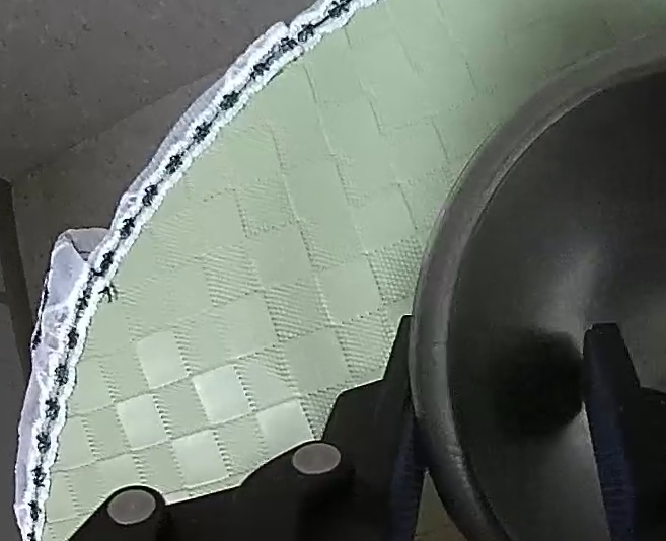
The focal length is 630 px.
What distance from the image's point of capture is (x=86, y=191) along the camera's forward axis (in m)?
1.425

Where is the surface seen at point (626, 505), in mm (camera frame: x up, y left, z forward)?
(-33, -37, 75)

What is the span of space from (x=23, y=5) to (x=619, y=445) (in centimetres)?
113.1

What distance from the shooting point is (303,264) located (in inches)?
8.78

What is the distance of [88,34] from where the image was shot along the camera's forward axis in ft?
3.563

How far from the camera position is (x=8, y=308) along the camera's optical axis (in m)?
1.371

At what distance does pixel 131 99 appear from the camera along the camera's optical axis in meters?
1.341

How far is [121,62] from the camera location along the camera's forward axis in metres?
1.204

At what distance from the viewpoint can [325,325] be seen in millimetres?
216

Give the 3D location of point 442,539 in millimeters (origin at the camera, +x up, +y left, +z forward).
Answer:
(-86, -30, 189)

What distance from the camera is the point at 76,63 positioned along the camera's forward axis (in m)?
1.151

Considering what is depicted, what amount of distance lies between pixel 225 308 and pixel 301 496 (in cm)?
14.7

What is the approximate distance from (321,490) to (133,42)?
1230 mm

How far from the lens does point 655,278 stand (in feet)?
0.408

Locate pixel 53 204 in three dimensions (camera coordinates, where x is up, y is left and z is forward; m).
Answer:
(0.133, 0.689, 1.445)
